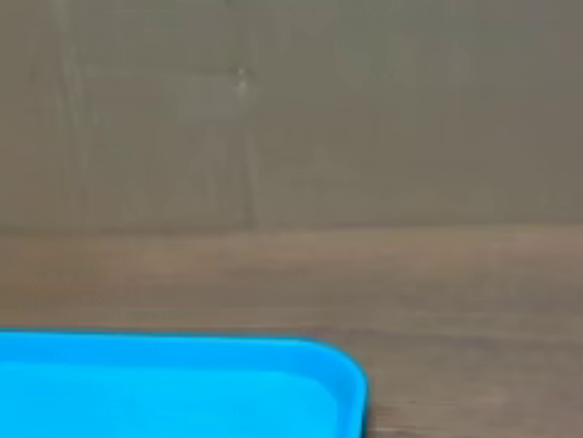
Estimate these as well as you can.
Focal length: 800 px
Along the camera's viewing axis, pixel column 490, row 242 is 23 inches out.
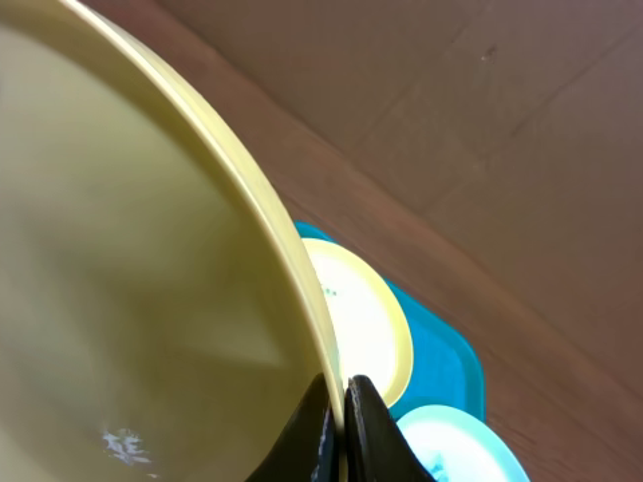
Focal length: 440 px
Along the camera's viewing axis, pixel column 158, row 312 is 5 inches out.
